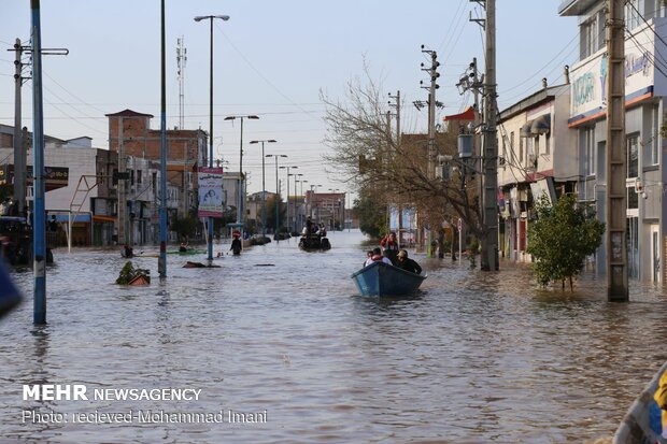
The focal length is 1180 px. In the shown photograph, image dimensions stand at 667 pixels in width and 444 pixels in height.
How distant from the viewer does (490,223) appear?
4669 centimetres

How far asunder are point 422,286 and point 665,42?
10283 millimetres

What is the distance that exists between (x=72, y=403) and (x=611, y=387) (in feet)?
19.7

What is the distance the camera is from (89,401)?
40.8 feet

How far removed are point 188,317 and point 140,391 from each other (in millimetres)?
11415

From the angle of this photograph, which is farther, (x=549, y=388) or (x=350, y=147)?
(x=350, y=147)

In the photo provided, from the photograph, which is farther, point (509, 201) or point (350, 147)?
point (509, 201)

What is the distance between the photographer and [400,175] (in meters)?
49.0

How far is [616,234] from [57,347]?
1409cm

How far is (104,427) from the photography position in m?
10.8

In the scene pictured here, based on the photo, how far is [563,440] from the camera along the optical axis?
10.1 m

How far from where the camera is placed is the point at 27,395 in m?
12.9

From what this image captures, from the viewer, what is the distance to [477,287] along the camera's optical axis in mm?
36656

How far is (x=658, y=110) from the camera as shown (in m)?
35.9

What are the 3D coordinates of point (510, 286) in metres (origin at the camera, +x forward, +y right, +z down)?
(36.97, 5.52, 2.01)

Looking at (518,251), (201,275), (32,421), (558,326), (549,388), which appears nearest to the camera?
(32,421)

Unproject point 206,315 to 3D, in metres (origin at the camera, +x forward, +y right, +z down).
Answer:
(25.12, -2.70, 1.99)

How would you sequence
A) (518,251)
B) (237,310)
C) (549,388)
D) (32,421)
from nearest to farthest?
(32,421)
(549,388)
(237,310)
(518,251)

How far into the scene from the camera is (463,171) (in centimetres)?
5172

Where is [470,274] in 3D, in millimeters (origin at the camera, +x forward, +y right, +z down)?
(45812, 5306, 2039)

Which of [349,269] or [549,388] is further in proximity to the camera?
[349,269]

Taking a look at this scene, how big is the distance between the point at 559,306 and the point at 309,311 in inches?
234

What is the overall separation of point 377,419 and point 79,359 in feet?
21.0
